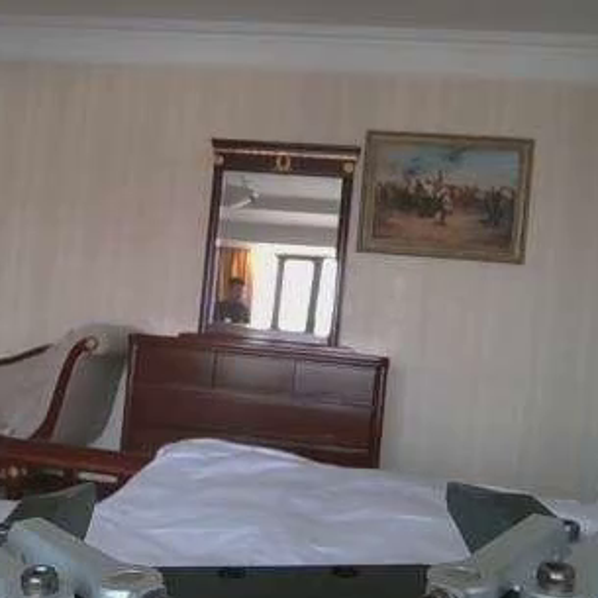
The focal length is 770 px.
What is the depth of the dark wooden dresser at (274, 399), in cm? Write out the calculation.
Physical span ≈ 108.4 cm
Edges: (128, 391), (383, 406)
Span in the image = √((383 - 128)² + (406 - 391)²) = 255 px
Distance = focal length × physical span / span in the image = 770 × 108.4 / 255 = 327.3 cm
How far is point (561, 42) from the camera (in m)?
3.530
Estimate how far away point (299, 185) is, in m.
3.663
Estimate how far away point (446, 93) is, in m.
3.614
